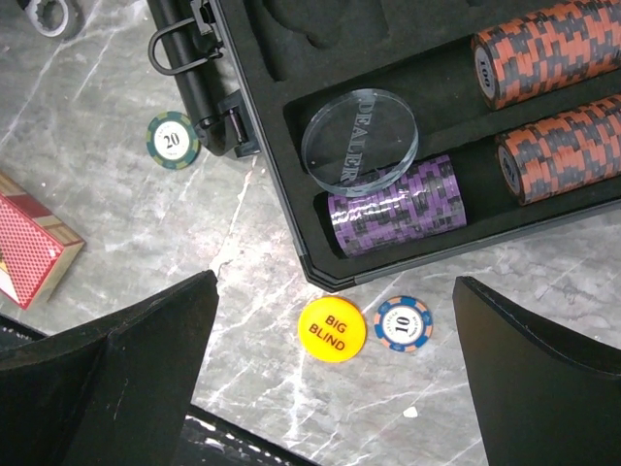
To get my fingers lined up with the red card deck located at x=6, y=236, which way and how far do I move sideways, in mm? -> left by 245 mm
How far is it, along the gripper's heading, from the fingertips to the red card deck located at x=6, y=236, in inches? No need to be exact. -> roughly 4 in
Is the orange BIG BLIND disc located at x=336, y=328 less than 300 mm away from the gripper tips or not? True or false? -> true
